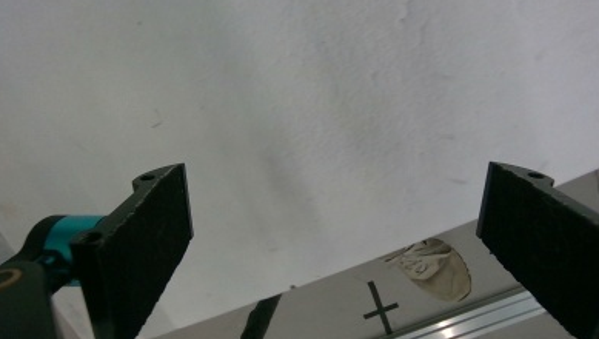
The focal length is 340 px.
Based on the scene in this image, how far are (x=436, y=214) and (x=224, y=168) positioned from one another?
11.6cm

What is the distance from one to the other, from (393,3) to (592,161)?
0.455 feet

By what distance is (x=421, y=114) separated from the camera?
168mm

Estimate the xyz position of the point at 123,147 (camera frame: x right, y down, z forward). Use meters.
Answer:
(-0.086, -0.011, 0.162)

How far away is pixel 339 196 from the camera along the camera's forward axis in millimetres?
176

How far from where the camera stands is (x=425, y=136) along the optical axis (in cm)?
17.1

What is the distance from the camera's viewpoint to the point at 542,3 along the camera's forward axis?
0.16 meters

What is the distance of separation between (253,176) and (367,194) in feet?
0.20

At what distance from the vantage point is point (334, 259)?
186mm

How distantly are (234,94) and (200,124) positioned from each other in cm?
2.2

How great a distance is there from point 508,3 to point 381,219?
0.398ft

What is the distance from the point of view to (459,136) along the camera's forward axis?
17.2cm

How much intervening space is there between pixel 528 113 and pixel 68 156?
232mm

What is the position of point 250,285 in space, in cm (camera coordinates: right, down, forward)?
(-2.7, 6.5, 18.7)

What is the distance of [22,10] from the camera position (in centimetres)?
14.4

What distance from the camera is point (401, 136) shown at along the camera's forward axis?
170 mm

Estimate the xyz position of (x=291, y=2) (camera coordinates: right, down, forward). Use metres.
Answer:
(-0.003, -0.076, 0.151)

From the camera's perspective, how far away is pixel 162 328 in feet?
0.62
